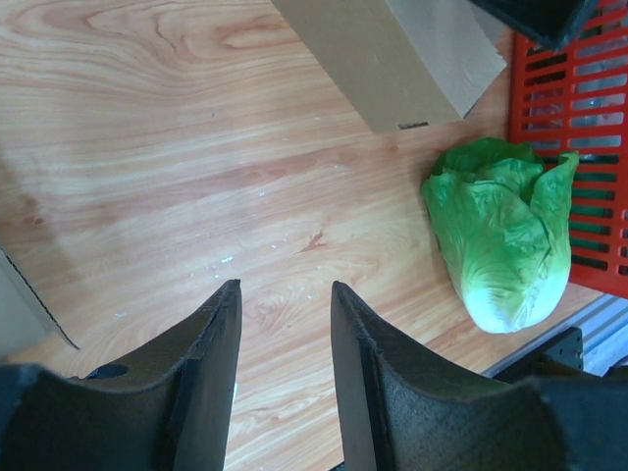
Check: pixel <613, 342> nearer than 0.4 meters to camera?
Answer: No
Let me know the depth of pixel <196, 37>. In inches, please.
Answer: About 10.7 inches
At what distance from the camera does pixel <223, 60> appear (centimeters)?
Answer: About 28.3 centimeters
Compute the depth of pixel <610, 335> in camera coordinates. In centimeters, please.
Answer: About 62.0 centimeters
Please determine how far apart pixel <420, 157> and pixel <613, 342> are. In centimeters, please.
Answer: About 46.7 centimeters
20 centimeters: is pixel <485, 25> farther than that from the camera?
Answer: Yes
